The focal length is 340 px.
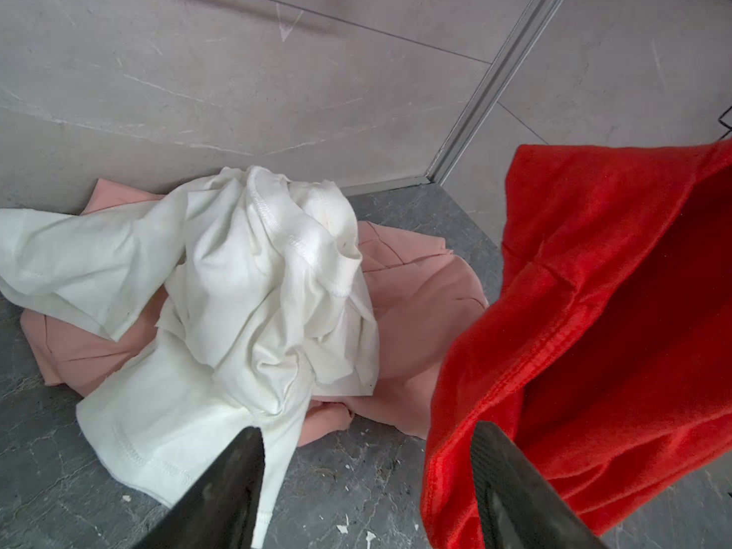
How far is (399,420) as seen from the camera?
0.336 metres

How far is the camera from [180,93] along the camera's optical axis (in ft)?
1.095

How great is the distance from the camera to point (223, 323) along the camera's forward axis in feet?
0.769

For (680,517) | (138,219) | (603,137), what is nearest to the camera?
(138,219)

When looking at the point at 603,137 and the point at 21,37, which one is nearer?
the point at 21,37

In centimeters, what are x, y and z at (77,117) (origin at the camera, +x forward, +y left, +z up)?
(29.7, 25.8, 13.1)

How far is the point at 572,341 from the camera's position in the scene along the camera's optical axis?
0.452 feet

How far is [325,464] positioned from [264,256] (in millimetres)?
187

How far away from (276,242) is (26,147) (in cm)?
25.1

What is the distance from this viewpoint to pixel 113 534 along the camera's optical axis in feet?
0.752

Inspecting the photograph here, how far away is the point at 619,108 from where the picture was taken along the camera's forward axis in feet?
1.682

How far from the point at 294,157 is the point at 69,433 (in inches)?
14.70

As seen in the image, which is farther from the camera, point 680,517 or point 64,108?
point 680,517

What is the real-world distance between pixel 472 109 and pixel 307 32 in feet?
1.309

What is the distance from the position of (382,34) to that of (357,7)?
0.056m

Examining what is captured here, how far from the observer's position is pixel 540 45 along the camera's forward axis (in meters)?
0.558

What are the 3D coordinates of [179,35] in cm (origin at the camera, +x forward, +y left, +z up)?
(29.8, 17.0, 20.4)

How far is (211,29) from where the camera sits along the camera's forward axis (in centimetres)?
31.0

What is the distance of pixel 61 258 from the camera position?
26.9 centimetres

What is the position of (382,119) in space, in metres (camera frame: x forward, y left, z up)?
(0.538, -0.028, 0.237)

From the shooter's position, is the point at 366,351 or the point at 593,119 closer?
the point at 366,351

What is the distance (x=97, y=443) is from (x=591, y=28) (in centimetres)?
75.9

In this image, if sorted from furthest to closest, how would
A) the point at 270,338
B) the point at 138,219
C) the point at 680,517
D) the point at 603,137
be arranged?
the point at 603,137 → the point at 680,517 → the point at 138,219 → the point at 270,338
